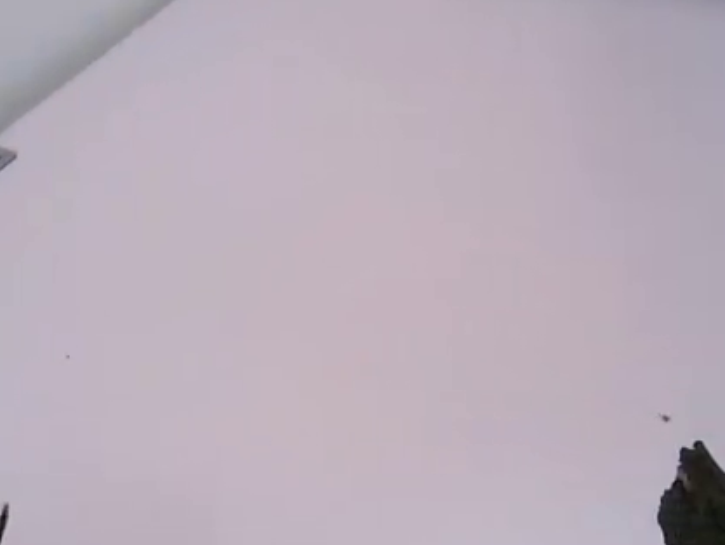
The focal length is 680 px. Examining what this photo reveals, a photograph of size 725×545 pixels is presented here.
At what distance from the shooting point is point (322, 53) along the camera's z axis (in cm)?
46.3

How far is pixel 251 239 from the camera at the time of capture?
33.4 centimetres

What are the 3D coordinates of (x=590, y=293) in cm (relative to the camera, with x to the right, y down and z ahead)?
(9.7, 0.9, 29.8)

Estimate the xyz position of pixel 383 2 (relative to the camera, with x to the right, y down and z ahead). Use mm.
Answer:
(15, -204, 509)

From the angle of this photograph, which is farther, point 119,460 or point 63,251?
point 63,251

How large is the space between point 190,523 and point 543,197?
0.223 metres

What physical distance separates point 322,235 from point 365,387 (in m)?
0.091

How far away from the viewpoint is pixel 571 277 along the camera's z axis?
1.002ft

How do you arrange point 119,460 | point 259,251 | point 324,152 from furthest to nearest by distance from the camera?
point 324,152 > point 259,251 > point 119,460

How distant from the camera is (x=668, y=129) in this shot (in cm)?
37.6

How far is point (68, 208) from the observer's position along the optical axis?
36.1 cm

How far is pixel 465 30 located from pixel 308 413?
31.7 centimetres

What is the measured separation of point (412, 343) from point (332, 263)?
0.059 metres

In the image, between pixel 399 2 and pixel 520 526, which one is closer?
pixel 520 526

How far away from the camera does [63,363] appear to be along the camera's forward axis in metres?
0.286

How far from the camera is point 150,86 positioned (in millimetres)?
448

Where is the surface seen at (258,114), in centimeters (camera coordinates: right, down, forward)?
(-6.5, -9.8, 41.4)

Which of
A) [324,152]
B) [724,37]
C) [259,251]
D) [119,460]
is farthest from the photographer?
[724,37]

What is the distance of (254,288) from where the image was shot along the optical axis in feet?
1.021

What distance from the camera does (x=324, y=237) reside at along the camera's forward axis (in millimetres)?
332

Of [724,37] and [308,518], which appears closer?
[308,518]

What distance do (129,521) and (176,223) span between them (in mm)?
159

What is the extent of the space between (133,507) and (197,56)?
335 millimetres
